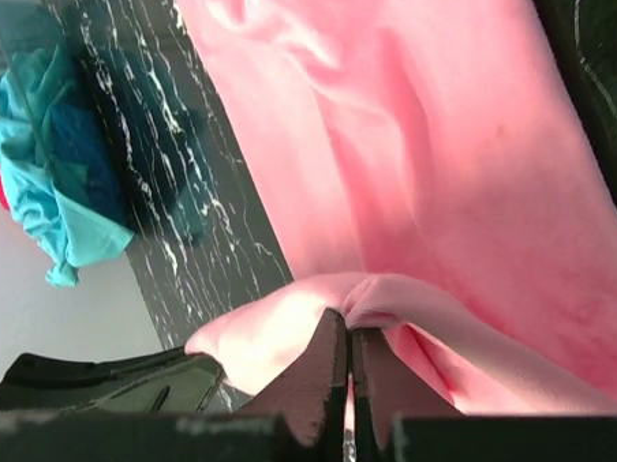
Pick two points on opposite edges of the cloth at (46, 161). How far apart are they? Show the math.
Real span ~ 26.3 cm
Edges: (11, 59), (83, 267)
Span in pixels = sqrt((83 - 11)**2 + (267 - 59)**2) = 220 px
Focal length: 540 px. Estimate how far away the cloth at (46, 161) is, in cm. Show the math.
Distance from the camera = focal length * real span / span in pixels = 540 * 26.3 / 220 = 64.6 cm
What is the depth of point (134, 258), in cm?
76.2
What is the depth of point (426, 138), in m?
0.202
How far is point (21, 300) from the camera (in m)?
0.764
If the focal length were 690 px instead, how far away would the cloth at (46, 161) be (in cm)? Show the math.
Distance from the camera = focal length * real span / span in pixels = 690 * 26.3 / 220 = 82.5 cm
